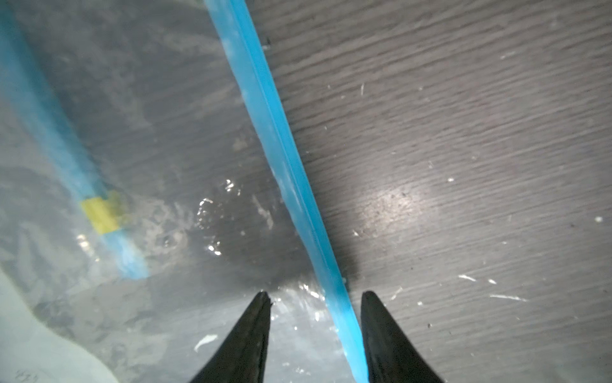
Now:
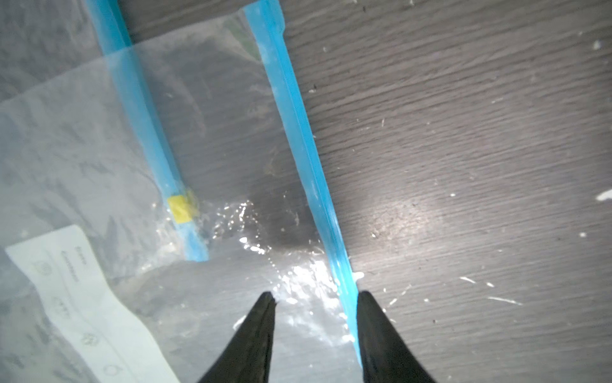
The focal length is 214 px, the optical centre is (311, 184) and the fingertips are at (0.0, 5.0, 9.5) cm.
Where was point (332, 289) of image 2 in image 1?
[319, 299]
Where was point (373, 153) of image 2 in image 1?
[351, 131]
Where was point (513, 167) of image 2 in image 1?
[523, 142]
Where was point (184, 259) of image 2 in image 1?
[121, 276]
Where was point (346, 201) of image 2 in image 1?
[320, 193]
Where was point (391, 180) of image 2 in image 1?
[375, 164]
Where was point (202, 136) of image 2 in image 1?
[125, 115]
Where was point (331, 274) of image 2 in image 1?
[317, 282]
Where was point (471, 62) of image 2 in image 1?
[476, 2]
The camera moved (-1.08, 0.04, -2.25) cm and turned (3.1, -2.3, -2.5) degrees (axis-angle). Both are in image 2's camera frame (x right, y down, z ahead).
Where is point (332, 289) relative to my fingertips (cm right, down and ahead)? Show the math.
In image 1: (319, 299)
Lens distortion: small
Without the rotation = (319, 299) rotated by (-3.1, 2.3, 2.5) degrees = (323, 315)
Parallax in y = 315 − 289 = 26 px
Pixels from centre = 315 − 184 = 131 px
Depth = (focal length × move down − pixels from centre × move ahead) ÷ parallax = (214 × 0.04 − 131 × (-2.25)) ÷ 26 = (8.56 − (-294.75)) ÷ 26 = 303.31 ÷ 26 = 11.7 cm
Right of the camera ≈ 1.2 cm
Down from the camera ≈ 5.4 cm
Offset = (right, down, depth) − fingertips = (1.2, 5.4, 11.7) − (0.0, 5.0, 9.5) = (1.2, 0.4, 2.2) cm
Between the fingers? no
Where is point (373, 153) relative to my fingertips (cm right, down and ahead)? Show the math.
In image 1: (351, 131)
Lens distortion: small
Without the rotation = (351, 131) rotated by (-3.1, 2.3, 2.5) degrees = (361, 145)
Parallax in x = 361 − 373 = -12 px
Pixels from centre = 361 − 311 = 50 px
Depth = (focal length × move right − pixels from centre × move ahead) ÷ parallax = (214 × (-1.08) − 50 × (-2.25)) ÷ (-12) = (-231.12 − (-112.5)) ÷ (-12) = -118.62 ÷ (-12) = 9.9 cm
Right of the camera = (x − centre x) × depth ÷ focal length = (373 − 311) × 9.9 ÷ 214 = 2.9 cm
Down from the camera = (y − centre y) × depth ÷ focal length = (153 − 184) × 9.9 ÷ 214 = -1.4 cm
Offset = (right, down, depth) − fingertips = (2.9, -1.4, 9.9) − (0.0, 5.0, 9.5) = (2.9, -6.4, 0.4) cm
Between the fingers? no
